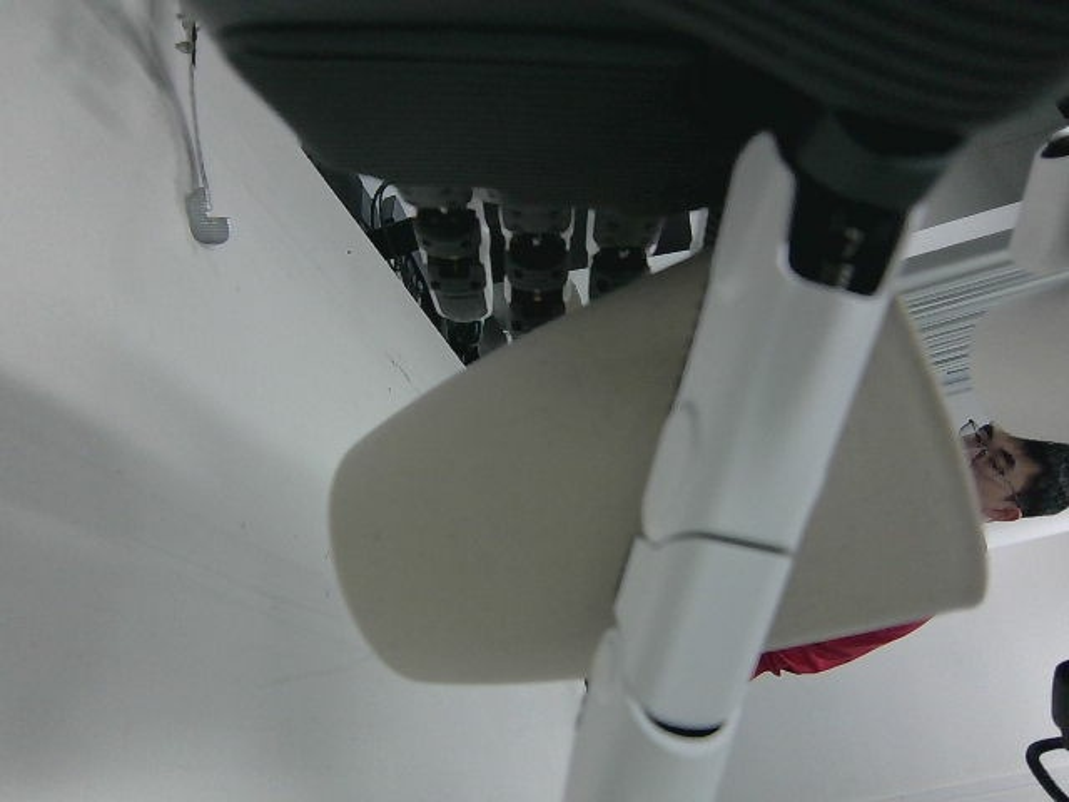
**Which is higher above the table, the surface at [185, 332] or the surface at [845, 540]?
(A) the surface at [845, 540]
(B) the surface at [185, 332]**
(A) the surface at [845, 540]

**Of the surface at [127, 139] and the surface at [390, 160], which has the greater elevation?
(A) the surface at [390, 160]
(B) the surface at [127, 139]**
(A) the surface at [390, 160]

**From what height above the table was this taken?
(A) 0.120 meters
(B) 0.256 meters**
(B) 0.256 meters

